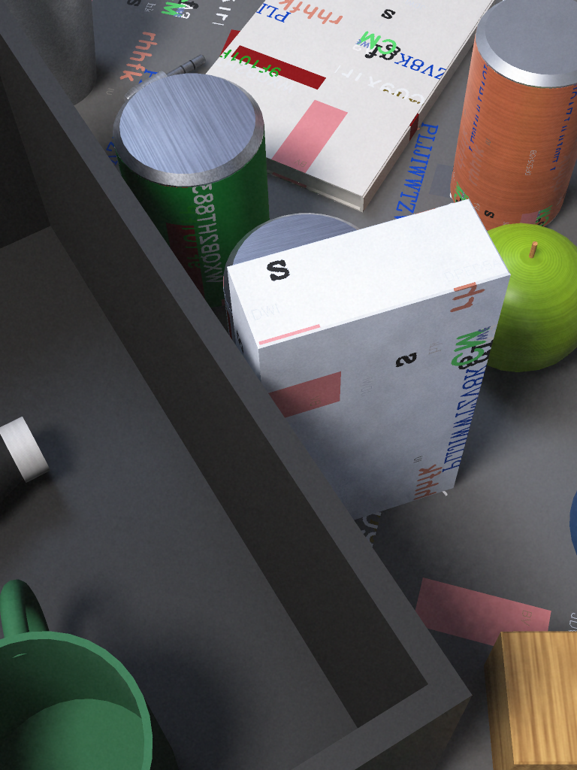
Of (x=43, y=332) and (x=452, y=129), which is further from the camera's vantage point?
(x=452, y=129)

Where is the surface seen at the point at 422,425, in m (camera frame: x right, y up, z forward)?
(0.058, -0.017, 0.461)

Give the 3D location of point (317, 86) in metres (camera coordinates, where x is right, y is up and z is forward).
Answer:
(0.018, 0.184, 0.659)

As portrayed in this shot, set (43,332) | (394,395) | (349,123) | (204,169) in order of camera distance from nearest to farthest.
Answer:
(394,395) < (204,169) < (43,332) < (349,123)

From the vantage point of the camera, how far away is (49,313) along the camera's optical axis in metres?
0.591

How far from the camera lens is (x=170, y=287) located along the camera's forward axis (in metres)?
0.393

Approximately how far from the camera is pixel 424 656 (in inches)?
12.68

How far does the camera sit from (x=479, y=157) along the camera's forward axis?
57.1 centimetres

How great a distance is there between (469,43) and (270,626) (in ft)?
1.322

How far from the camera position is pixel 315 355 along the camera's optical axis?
38.2cm

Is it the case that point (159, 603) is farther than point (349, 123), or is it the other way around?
point (349, 123)

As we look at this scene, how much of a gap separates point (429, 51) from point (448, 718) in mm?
468

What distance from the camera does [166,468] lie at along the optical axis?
0.541 meters

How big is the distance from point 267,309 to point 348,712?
0.673ft

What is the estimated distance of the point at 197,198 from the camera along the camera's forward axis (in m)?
0.509

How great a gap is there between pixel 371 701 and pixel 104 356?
25.1 cm

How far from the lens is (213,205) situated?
1.694ft
